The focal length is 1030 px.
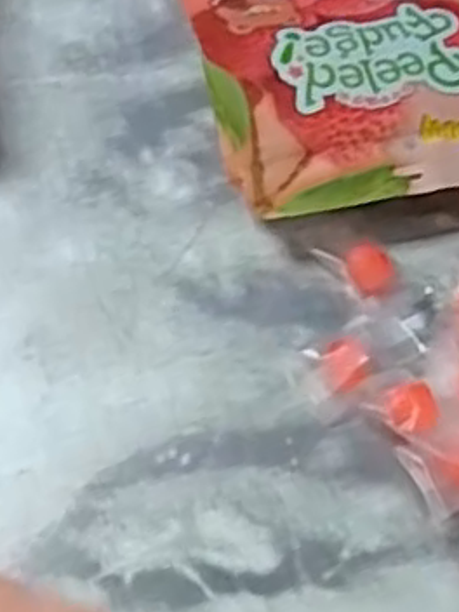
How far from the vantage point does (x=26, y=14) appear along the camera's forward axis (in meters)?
0.521

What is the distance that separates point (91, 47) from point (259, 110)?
110 millimetres

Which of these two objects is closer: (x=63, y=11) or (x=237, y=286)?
(x=237, y=286)

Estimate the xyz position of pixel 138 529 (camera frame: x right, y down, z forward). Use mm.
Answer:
(-35, 86, 410)

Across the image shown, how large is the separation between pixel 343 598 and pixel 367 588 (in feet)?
0.034

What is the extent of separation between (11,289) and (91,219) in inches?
1.90

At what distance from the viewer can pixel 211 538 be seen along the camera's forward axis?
41.0 cm

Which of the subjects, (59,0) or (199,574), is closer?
(199,574)

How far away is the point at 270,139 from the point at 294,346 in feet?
0.303

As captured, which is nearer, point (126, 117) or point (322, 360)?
point (322, 360)

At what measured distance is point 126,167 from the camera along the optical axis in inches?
19.02

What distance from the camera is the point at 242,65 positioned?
46.8 centimetres

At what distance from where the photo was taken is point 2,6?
0.522 m

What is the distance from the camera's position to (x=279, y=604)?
1.313 ft

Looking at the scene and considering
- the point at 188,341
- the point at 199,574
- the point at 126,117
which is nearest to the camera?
the point at 199,574

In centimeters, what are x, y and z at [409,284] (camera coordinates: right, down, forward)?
(8.0, -1.0, 45.9)

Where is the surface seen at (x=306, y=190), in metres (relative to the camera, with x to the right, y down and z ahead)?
(0.034, -0.051, 0.452)

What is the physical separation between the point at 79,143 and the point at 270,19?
0.364ft

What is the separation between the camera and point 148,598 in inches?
15.71

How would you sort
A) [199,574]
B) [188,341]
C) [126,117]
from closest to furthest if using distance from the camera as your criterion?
[199,574]
[188,341]
[126,117]

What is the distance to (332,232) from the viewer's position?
469 millimetres

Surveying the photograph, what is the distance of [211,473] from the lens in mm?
421

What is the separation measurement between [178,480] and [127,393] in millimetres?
42
